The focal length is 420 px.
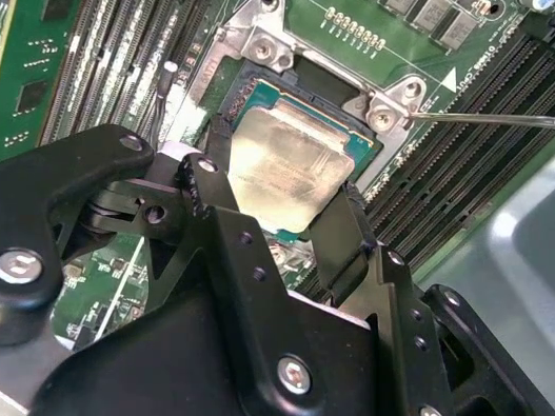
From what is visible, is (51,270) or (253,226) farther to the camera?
(253,226)

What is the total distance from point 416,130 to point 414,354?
0.09 m

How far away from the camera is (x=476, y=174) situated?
161mm

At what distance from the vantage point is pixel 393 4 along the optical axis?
0.12 meters

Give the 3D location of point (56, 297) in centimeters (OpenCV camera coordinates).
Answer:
(-3.3, 1.3, 6.0)

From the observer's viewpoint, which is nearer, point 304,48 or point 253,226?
point 253,226

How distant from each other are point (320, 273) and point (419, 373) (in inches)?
2.41

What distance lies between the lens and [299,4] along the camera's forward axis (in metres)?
0.13

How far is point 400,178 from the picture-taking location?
0.16 m

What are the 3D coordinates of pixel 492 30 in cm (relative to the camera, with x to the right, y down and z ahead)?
(6.7, -5.6, 13.3)

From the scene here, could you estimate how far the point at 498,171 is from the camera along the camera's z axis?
161mm

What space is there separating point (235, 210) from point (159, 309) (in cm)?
3.4

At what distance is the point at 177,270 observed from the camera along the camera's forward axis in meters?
0.10

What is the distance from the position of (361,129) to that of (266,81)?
37mm

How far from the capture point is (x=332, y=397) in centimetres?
7.2

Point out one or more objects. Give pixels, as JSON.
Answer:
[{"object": "thin wire lever", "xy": [496, 117]}]

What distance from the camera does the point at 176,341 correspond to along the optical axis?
6.5 centimetres
